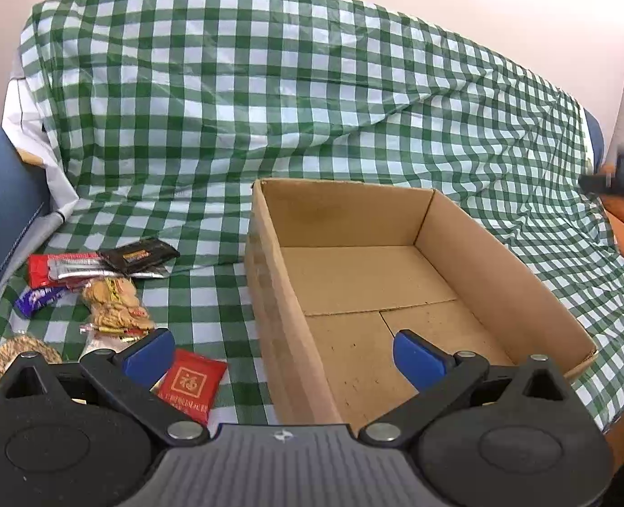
the checked cloth @ (x=295, y=98) depth estimate: 60.6 centimetres
measured depth of pixel (x=113, y=151): 51.4 centimetres
pixel (x=480, y=166) z distance from camera: 73.0 centimetres
